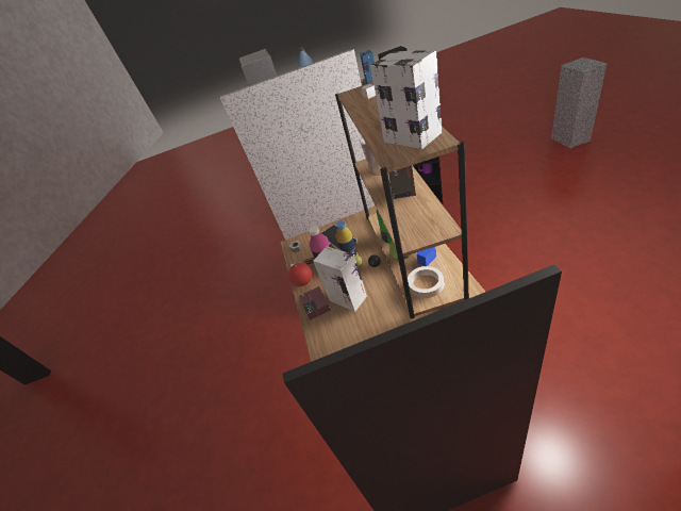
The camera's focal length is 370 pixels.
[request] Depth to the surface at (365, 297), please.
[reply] About 1.1 meters.
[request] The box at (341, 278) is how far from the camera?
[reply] About 1.0 meters.
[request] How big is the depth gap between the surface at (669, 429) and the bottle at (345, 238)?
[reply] About 0.3 meters.
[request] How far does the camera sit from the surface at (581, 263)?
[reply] About 2.1 meters.
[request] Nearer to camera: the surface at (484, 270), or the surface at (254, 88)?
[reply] The surface at (254, 88).
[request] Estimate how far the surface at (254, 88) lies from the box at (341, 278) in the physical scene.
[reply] About 0.8 meters.
